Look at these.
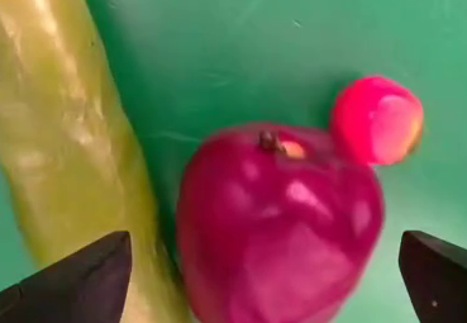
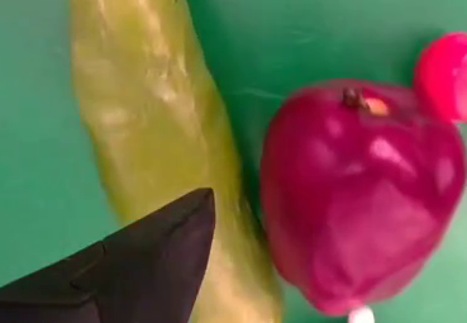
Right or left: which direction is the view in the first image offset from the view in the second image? right
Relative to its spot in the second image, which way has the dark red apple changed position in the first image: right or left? left
